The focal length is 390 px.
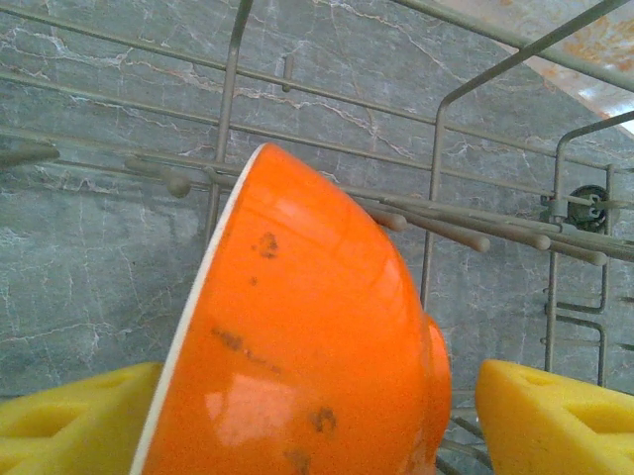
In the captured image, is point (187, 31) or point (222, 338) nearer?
point (222, 338)

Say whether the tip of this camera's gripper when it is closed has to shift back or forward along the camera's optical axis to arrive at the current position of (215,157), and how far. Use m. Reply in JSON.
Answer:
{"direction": "forward", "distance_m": 0.099}

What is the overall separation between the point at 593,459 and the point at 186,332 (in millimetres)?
62

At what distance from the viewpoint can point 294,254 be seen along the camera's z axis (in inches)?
2.80

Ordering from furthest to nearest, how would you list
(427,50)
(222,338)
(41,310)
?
(427,50), (41,310), (222,338)

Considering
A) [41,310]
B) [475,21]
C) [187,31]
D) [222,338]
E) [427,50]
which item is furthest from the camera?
[427,50]

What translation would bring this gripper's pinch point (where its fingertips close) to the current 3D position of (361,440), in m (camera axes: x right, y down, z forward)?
(0.007, 0.001, -0.025)

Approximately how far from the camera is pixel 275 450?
59 mm

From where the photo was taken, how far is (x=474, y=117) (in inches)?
10.43

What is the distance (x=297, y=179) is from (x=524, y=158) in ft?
0.83

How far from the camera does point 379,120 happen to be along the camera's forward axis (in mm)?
238

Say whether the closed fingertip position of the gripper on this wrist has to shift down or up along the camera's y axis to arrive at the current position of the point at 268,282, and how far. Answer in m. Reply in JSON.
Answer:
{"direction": "up", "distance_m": 0.027}

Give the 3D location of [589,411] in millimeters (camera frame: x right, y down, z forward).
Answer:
(49, 33, 71)

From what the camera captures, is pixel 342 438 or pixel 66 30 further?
pixel 66 30

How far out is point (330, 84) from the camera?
0.23 meters

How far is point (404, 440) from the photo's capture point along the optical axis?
0.07 m

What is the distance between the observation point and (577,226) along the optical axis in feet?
0.87

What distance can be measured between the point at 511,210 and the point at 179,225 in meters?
0.22

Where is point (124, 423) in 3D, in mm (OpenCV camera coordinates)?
(-38, 36, 74)

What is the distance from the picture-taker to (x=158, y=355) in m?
0.19

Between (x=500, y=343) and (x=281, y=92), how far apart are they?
21.5 centimetres

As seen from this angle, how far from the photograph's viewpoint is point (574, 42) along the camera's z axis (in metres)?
0.27

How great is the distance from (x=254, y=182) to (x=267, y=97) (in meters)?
0.16

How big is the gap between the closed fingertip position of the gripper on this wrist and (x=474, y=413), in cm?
20.1

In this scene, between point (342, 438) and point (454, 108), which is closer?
point (342, 438)

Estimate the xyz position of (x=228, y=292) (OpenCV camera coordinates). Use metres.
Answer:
(-0.015, 0.009, 0.062)

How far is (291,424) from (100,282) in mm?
154
